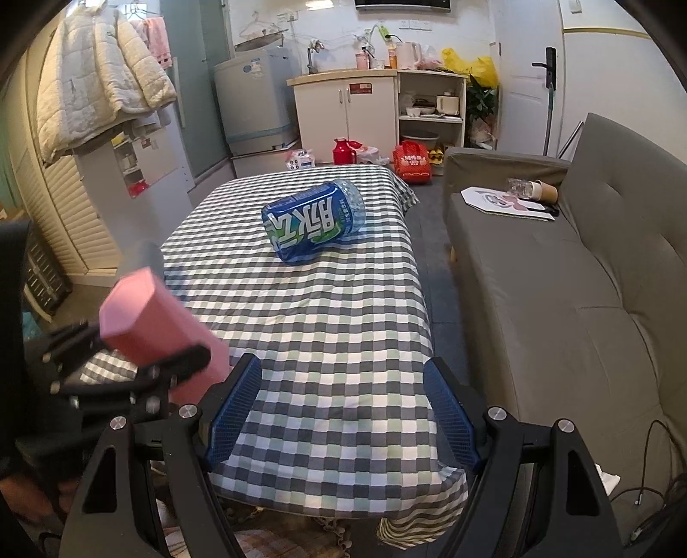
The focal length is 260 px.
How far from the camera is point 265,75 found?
1.300m

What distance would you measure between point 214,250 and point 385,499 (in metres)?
0.356

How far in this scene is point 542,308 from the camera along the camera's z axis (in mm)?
461

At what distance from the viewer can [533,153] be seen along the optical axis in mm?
1102

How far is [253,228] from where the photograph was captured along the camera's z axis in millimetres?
376

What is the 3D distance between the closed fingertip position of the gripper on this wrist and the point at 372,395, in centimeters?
6.5

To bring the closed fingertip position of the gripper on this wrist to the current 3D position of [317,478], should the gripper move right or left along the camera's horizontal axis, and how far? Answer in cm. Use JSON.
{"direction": "left", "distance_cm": 1.8}

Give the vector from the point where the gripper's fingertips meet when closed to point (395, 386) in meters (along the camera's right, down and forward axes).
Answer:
(0.036, 0.034, 0.050)

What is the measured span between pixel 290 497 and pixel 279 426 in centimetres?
5.5

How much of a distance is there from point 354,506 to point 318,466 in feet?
0.122

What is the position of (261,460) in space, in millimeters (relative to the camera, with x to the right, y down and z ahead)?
(-57, 119, 149)

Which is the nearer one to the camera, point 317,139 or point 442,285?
point 442,285

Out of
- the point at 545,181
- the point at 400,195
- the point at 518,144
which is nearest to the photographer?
the point at 400,195

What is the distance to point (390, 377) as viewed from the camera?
0.185m

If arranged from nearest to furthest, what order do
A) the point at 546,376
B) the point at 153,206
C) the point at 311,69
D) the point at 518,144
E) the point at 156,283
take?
the point at 156,283 < the point at 546,376 < the point at 153,206 < the point at 518,144 < the point at 311,69

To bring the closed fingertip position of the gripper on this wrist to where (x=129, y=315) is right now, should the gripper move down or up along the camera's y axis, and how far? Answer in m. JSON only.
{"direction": "up", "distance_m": 0.022}

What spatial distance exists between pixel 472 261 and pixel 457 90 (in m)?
1.668

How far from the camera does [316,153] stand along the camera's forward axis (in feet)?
5.826

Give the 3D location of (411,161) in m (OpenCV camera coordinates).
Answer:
(0.440, -0.834, 1.552)

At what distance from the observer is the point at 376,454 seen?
0.149 meters

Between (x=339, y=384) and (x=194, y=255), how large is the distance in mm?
292

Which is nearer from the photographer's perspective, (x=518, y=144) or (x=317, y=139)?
(x=518, y=144)

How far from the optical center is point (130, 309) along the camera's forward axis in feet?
0.367

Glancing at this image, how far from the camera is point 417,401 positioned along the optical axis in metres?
0.172

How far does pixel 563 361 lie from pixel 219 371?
55.8 cm

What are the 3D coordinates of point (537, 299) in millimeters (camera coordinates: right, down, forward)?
(435, 25, 480)
